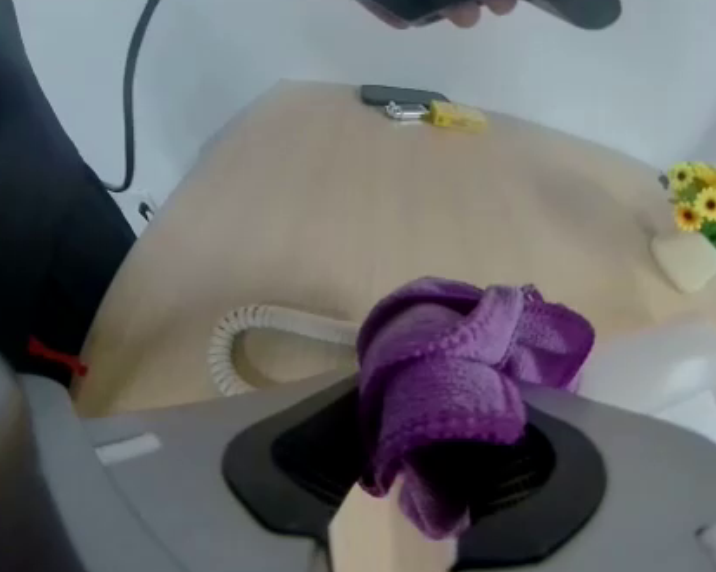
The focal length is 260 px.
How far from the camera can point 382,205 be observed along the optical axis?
0.791 ft

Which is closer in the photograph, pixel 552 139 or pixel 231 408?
pixel 231 408

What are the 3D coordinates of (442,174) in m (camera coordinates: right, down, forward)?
(0.095, -0.129, 0.272)

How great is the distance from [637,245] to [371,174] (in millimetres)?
375

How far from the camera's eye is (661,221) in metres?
0.262

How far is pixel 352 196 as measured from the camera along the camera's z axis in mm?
245

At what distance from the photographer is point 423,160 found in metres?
0.284

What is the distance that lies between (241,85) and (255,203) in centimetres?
43.2

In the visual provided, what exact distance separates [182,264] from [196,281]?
0.080 ft

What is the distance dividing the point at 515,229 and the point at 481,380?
225 mm

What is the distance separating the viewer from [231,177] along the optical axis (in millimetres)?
256

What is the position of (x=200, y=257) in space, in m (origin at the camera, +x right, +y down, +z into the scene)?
(-0.128, -0.020, 0.205)

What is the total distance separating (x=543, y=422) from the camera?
0.058 meters

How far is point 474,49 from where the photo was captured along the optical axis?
13.18 inches

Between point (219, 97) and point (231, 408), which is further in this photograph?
point (219, 97)

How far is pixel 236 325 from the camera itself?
0.575 feet

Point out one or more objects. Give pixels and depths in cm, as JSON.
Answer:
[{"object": "bunched purple cloth", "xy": [460, 364], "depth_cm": 7.2}]
